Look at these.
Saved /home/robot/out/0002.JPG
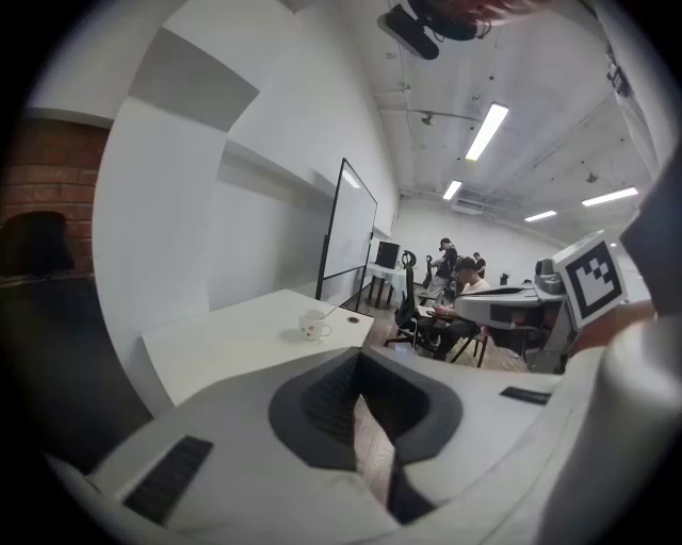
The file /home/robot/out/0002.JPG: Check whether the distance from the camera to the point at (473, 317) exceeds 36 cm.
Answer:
no
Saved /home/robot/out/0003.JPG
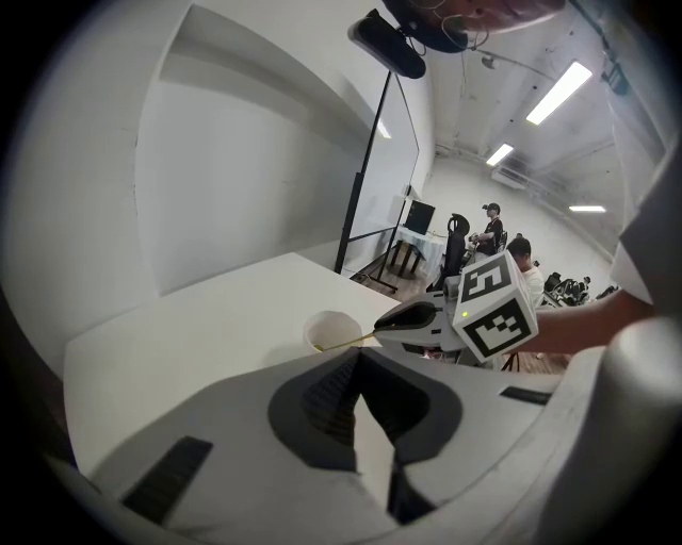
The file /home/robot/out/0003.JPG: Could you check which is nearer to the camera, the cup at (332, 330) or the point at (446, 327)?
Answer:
the point at (446, 327)
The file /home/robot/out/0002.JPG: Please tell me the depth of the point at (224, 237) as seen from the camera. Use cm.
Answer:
73.2 cm
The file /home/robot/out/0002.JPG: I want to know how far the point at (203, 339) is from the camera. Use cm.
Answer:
43.4 cm
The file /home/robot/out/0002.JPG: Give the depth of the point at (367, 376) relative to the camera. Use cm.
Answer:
9.3 cm
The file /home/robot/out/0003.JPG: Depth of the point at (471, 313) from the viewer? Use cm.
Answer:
11.0 cm
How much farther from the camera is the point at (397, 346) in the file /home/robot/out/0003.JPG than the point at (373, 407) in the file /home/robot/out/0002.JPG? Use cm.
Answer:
10.4 cm
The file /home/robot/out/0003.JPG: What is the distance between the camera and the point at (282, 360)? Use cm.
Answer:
26.4 cm
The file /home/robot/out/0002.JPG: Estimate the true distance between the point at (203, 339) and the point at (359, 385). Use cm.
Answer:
63.3 cm
